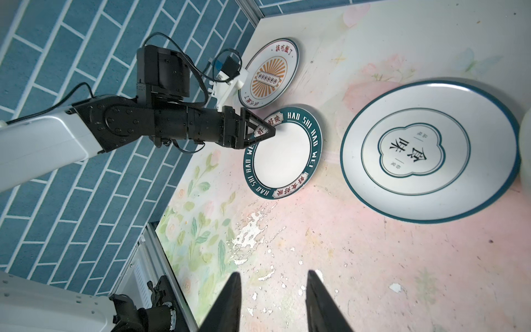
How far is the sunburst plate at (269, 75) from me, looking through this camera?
About 46.5 cm.

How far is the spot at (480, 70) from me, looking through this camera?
About 24.1 cm.

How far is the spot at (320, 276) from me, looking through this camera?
About 28.1 cm.

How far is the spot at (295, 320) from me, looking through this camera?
About 28.5 cm.

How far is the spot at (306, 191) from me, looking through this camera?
About 33.1 cm.

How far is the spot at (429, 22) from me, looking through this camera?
About 29.4 cm.

